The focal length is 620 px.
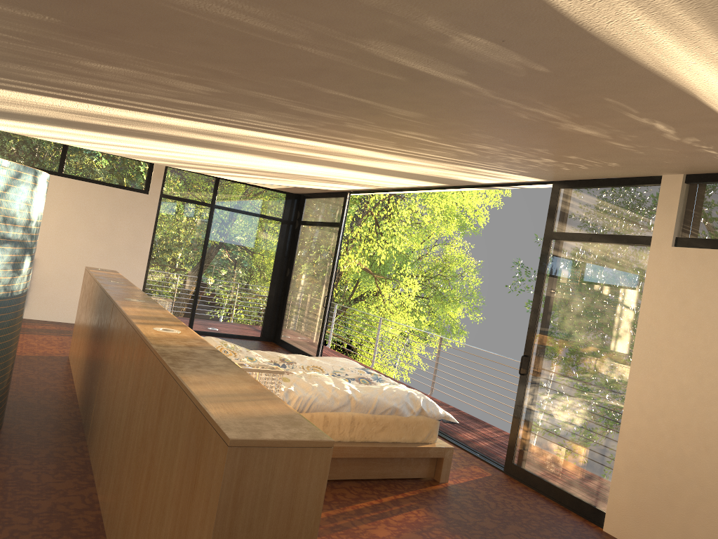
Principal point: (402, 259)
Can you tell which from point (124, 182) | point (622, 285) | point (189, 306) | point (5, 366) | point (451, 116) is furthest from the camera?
point (189, 306)

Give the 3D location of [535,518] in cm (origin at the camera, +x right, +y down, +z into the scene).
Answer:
(90, 176, 422)

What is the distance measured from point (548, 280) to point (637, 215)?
0.94 m

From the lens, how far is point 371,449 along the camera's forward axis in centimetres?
431

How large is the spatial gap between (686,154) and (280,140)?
2078 millimetres

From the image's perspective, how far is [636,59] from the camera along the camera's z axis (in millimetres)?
1452

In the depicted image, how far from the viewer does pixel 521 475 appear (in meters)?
5.00

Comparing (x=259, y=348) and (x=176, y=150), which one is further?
(x=259, y=348)

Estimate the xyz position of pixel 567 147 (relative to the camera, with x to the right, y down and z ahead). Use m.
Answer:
(0.82, -0.56, 3.07)

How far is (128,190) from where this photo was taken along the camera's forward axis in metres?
8.98

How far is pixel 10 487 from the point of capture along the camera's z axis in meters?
3.30

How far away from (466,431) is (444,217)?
12.5m

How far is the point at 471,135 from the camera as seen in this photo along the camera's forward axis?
2.80 meters

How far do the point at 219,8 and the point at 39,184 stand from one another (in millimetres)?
3361

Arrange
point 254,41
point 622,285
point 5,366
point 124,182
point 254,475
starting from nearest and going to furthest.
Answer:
1. point 254,41
2. point 254,475
3. point 5,366
4. point 622,285
5. point 124,182

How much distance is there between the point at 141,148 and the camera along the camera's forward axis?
13.1ft

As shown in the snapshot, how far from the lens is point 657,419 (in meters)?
4.02

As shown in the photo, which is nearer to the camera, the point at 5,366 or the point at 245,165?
the point at 5,366

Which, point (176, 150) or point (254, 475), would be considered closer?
point (254, 475)

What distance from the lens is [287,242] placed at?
10.3 m

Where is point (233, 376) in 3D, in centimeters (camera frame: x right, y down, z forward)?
(-66, 46, 243)

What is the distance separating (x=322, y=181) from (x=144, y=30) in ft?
17.4

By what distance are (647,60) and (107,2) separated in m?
1.18
